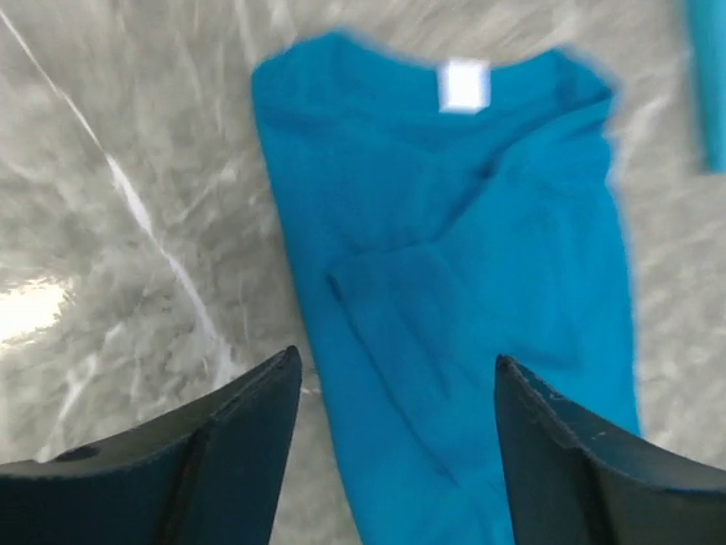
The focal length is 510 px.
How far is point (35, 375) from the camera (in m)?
0.189
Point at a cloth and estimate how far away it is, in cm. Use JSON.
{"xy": [453, 241], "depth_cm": 26.9}
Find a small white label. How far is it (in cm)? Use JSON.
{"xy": [462, 77], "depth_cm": 27.4}
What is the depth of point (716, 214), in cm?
41.1
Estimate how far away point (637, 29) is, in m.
0.355
